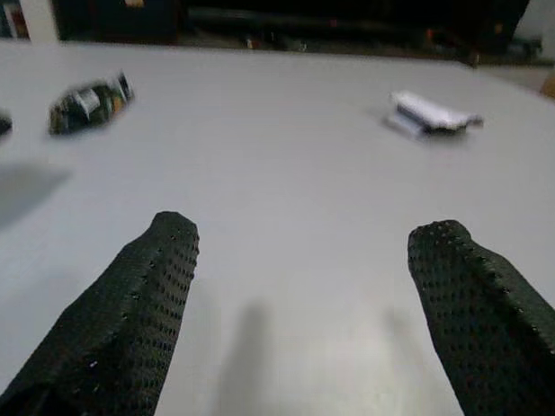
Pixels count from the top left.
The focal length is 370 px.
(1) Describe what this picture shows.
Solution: Two dark, textured gripper fingers reach over a pale surface with a dark crumpled wrapper-like item on the left and a small white and dark item on the right.
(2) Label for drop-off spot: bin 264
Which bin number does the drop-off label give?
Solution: The label gives bin 264.
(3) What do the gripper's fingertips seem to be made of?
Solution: They seem to be made of a textured, rubbery material.
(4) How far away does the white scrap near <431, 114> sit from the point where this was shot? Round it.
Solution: roughly 37 cm
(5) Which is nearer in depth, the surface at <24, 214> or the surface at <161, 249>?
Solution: the surface at <161, 249>
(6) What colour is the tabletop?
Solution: The tabletop is white.
